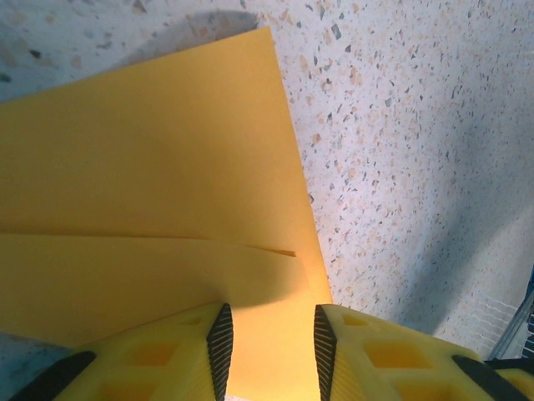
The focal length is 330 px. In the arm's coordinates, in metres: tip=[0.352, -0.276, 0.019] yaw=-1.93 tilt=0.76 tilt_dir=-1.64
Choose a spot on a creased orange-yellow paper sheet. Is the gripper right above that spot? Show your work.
Creased orange-yellow paper sheet: at (175, 145)
Where the gripper would land: (255, 308)
Gap right in the picture ≈ -0.021 m
Gap up in the picture ≈ 0.051 m
Picture right, in the arm's axes = (cos(yaw), sin(yaw)) = (cos(-1.93), sin(-1.93)) = (-0.352, -0.936)
Picture up, in the arm's axes = (-sin(yaw), cos(yaw)) = (0.936, -0.352)
Move = gap right · picture right + gap up · picture up = -0.021 · (-0.352, -0.936) + 0.051 · (0.936, -0.352) = (0.055, 0.002) m
Goal = tip + move = (0.352, -0.276) + (0.055, 0.002) = (0.407, -0.274) m
Distance to move = √(0.055² + 0.002²) = 0.055 m
Lined up (within 0.02 m)? 0.055 ≥ 0.02, so no
